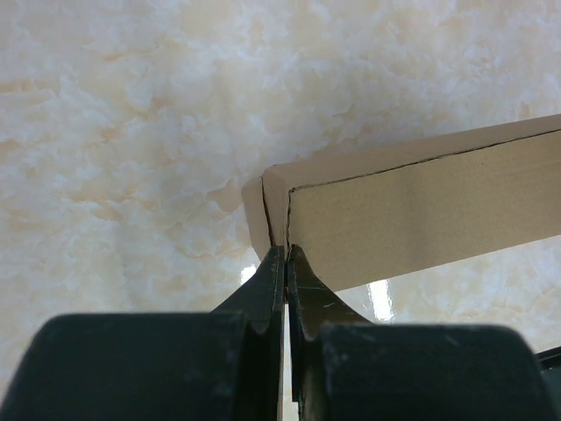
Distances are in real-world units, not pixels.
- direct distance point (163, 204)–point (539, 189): 29.0 centimetres
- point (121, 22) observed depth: 32.1 centimetres
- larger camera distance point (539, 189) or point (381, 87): point (381, 87)
